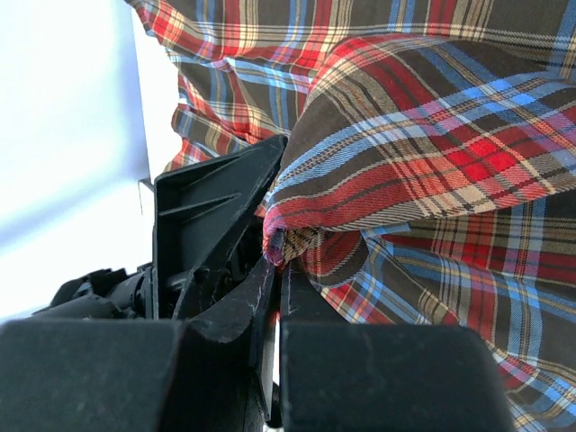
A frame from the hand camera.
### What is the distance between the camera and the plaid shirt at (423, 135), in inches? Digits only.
5.8

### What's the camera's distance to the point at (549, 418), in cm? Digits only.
26.0

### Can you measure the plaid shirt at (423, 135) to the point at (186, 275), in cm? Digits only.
13.1

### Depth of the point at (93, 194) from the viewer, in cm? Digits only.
74.9

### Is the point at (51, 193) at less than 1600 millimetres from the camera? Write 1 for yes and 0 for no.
1

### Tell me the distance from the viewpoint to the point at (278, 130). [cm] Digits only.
39.5

